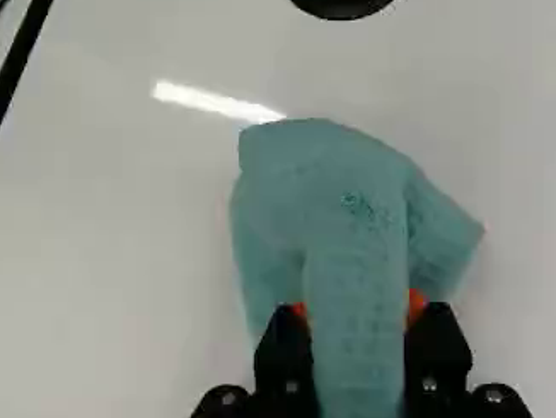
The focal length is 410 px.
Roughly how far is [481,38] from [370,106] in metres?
0.083

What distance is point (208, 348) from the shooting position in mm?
233

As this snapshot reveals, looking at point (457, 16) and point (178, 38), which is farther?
point (178, 38)

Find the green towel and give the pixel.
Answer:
(345, 198)

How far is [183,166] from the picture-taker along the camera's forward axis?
0.261 metres

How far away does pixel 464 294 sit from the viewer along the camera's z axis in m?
0.207

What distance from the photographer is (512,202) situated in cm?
21.1

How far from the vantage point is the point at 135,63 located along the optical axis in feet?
0.933

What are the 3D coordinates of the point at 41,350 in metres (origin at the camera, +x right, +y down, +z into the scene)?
(-0.131, 0.080, 0.255)

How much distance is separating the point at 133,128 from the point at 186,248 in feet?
0.277

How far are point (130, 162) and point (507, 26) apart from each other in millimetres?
248

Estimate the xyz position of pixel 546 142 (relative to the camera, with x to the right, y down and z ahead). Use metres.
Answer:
(0.156, -0.040, 0.214)

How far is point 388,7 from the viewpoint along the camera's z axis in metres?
0.255

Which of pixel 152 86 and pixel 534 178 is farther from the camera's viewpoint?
pixel 152 86

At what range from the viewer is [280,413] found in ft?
0.384

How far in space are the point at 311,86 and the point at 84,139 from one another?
5.69 inches

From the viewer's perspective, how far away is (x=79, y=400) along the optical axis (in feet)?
0.798

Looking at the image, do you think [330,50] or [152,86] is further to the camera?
[152,86]
